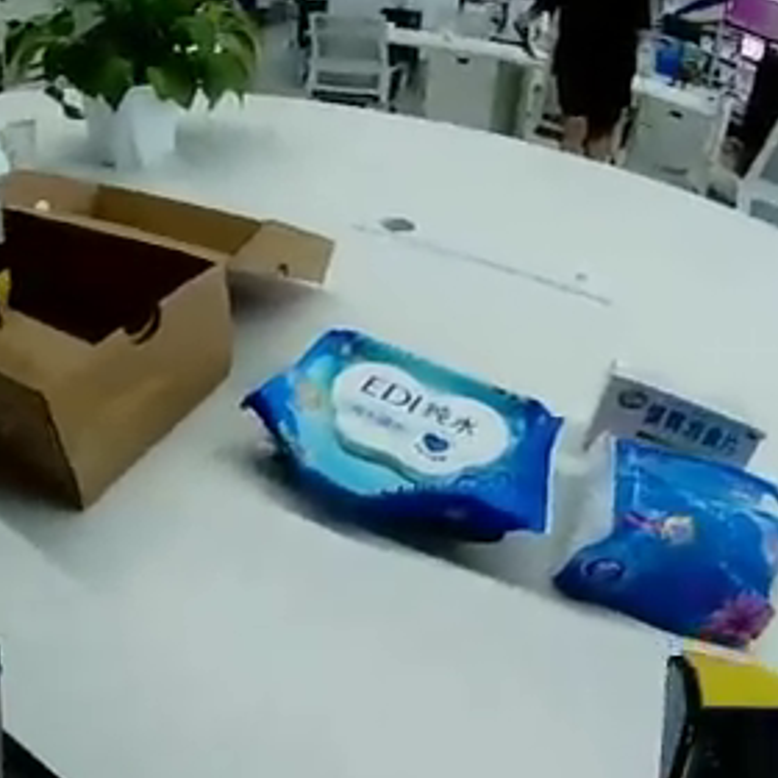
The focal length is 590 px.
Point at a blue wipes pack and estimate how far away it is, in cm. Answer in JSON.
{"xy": [395, 437], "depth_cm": 33.0}
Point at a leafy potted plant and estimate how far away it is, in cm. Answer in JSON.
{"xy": [143, 48], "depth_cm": 68.8}
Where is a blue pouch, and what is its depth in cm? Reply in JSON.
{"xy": [684, 540], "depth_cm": 24.9}
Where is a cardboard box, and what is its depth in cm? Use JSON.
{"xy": [112, 345], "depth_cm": 29.8}
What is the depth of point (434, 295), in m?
0.53
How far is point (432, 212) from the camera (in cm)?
69.9
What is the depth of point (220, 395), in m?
0.41
